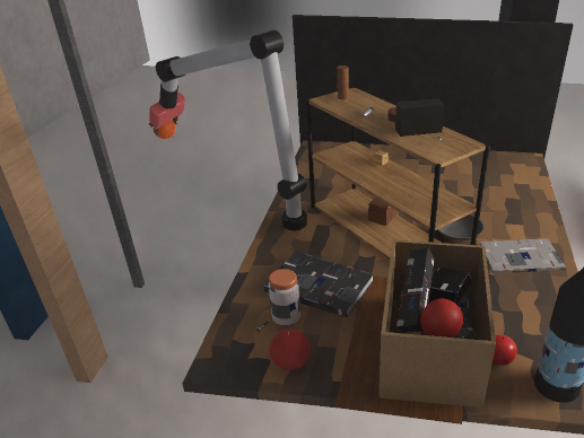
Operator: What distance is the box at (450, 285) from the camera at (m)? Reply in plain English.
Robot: 1.11 metres from the camera.
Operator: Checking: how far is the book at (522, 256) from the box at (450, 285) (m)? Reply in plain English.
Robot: 0.40 metres
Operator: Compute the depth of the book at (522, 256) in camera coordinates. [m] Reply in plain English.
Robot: The camera is 1.40 metres from the book at (522, 256).
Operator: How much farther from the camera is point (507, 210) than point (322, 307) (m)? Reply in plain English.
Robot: Roughly 0.32 metres.
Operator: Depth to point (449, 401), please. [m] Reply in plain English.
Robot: 1.03 metres from the camera.
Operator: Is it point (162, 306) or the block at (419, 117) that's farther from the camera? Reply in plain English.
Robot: point (162, 306)
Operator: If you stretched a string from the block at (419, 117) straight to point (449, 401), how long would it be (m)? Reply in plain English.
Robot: Approximately 0.63 metres.
